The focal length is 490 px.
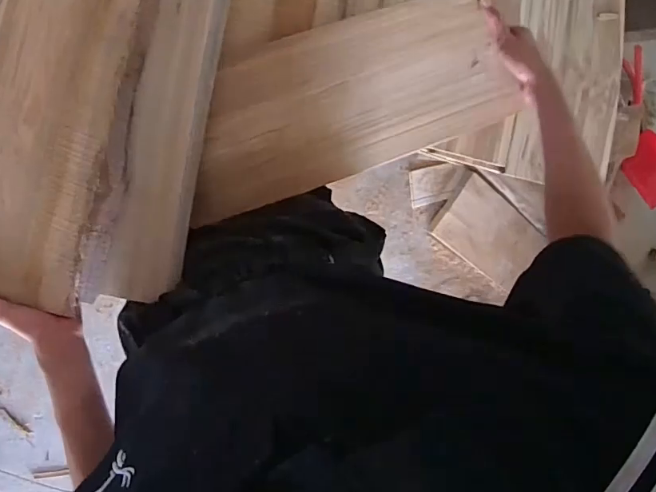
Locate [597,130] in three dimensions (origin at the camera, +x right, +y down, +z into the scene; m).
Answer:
(0.530, -0.185, 0.827)

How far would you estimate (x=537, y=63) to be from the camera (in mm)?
523

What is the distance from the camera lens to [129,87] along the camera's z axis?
1.490ft

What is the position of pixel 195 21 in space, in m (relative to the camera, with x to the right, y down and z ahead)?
(-0.137, -0.237, 0.469)

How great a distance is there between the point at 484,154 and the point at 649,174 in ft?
4.971

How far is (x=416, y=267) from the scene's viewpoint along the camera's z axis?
1.644 meters

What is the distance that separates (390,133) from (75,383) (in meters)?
0.453

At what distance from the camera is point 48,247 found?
16.83 inches

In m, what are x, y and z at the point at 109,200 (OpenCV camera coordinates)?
(-0.228, -0.043, 0.477)

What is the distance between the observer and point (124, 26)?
1.287ft

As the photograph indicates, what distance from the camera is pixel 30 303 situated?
0.435 meters

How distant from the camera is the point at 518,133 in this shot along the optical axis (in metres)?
0.736

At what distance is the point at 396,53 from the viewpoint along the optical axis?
0.558 meters

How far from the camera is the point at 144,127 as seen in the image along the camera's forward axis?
1.592 feet

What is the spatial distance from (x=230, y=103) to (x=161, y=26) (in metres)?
0.116
